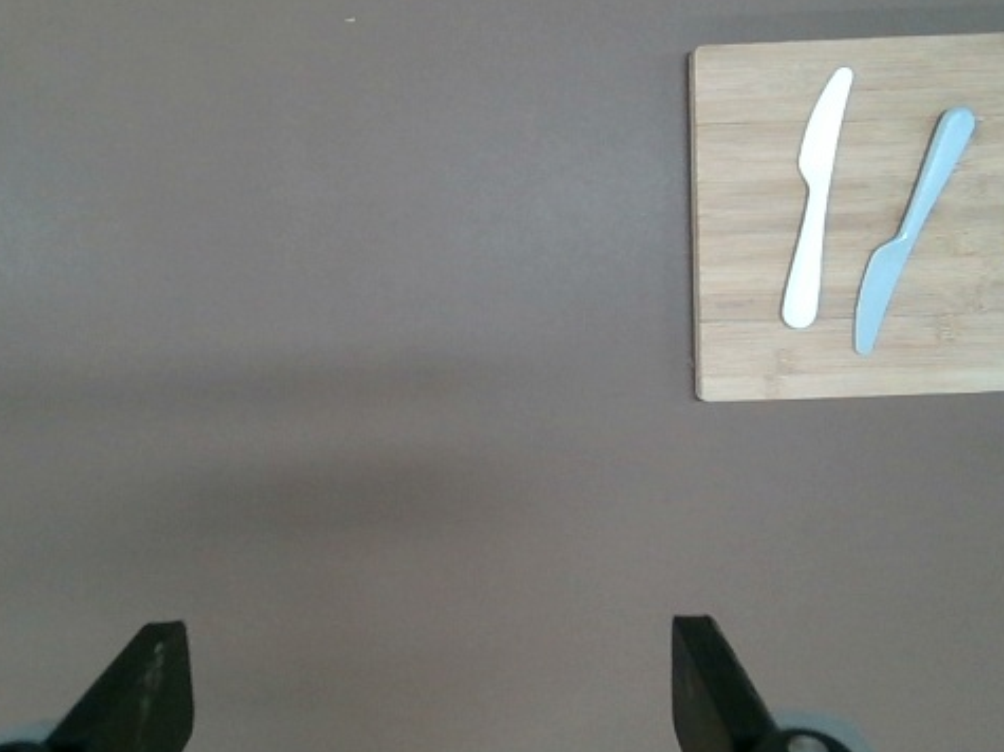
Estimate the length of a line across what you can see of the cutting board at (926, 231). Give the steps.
Real size: about 23.8 cm
Edge pixels: (920, 37), (932, 392)
Size in the image = sqrt((932 - 920)^2 + (392 - 37)^2) = 355 px
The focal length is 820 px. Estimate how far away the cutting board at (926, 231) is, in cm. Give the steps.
Distance from the camera = focal length * real size / size in the image = 820 * 23.8 / 355 = 55.0 cm
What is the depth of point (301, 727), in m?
0.60
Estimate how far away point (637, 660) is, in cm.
59.0
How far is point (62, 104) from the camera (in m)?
0.56
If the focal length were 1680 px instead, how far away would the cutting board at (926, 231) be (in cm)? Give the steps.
Distance from the camera = focal length * real size / size in the image = 1680 * 23.8 / 355 = 112.6 cm
